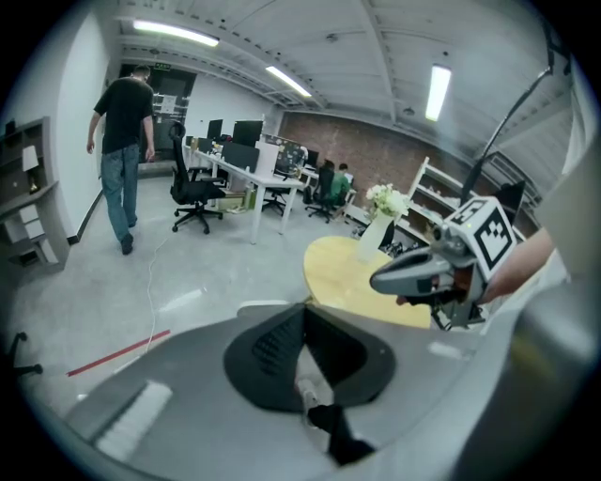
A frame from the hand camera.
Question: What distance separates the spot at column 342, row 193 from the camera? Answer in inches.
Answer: 110.8 in

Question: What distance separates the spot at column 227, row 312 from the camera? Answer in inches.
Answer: 34.0 in

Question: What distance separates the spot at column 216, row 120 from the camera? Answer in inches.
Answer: 67.0 in

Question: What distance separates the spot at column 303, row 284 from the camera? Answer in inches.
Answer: 52.7 in

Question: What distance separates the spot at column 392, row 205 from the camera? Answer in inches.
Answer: 18.4 in

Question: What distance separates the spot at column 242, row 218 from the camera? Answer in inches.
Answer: 79.4 in

